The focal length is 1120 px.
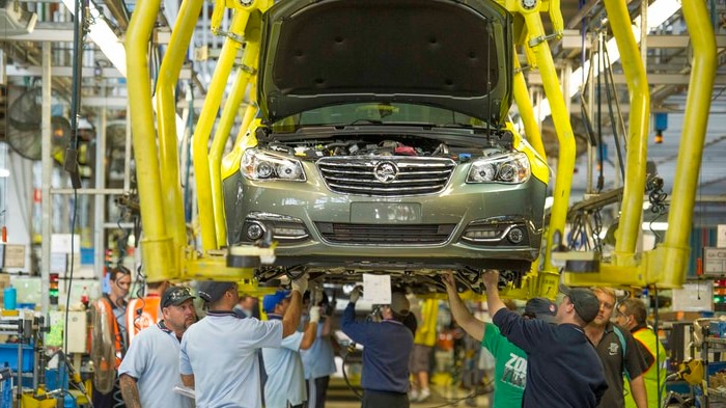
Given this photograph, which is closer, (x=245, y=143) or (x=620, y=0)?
(x=620, y=0)

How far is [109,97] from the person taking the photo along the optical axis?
51.4ft

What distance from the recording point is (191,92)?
43.7 ft

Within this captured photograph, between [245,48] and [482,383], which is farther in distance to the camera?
[482,383]

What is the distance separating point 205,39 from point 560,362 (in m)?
9.97

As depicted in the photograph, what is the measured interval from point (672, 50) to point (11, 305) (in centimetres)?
912

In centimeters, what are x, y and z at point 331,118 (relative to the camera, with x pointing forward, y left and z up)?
(670, 19, 51)

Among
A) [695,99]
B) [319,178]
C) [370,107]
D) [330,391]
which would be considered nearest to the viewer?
[695,99]

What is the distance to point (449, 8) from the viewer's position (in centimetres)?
615

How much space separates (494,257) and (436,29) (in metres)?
1.47

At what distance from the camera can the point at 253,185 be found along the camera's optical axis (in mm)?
5797

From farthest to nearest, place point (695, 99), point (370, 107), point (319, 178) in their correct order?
point (370, 107), point (319, 178), point (695, 99)

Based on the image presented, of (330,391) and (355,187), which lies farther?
(330,391)

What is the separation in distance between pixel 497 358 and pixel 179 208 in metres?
2.60

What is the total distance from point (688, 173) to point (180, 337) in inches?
147

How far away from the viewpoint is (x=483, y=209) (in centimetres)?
573

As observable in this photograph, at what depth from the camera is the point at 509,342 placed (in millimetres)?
6191

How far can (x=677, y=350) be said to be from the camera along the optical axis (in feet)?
35.4

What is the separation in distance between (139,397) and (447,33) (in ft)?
9.30

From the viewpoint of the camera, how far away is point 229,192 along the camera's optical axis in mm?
6004

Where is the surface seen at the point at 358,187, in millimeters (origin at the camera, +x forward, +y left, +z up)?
(5762, 24, 85)

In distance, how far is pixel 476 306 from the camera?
65.7 ft

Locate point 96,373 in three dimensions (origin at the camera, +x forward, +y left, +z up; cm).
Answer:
(898, 213, -135)
